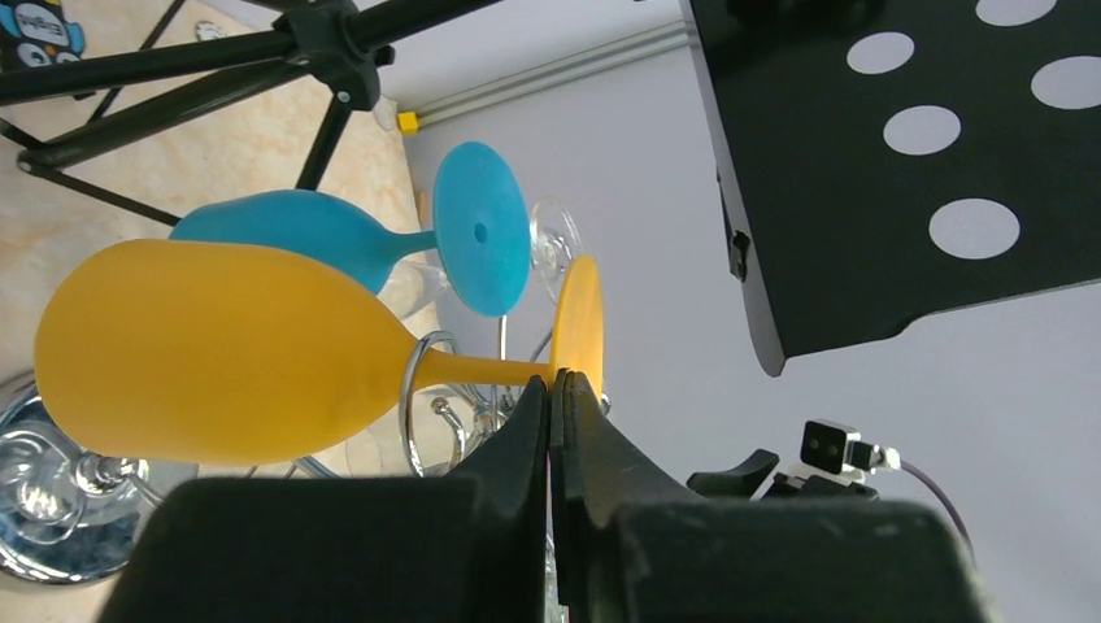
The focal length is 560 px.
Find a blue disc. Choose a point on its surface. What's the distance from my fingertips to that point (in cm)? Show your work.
Where the fingertips would meet: pixel (559, 384), depth: about 14.9 cm
Blue disc: pixel (479, 208), depth: about 24.0 cm
Ahead = object depth - fingertip depth = 24.0 - 14.9 = 9.1 cm
Right of the fingertips: about -3.4 cm
Down from the fingertips: about -6.3 cm
Distance = sqrt(ahead^2 + right^2 + down^2) = sqrt(9.1^2 + (-3.4)^2 + (-6.3)^2) = 11.6 cm
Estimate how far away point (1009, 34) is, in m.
0.194
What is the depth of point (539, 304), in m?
0.904
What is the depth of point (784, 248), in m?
0.190
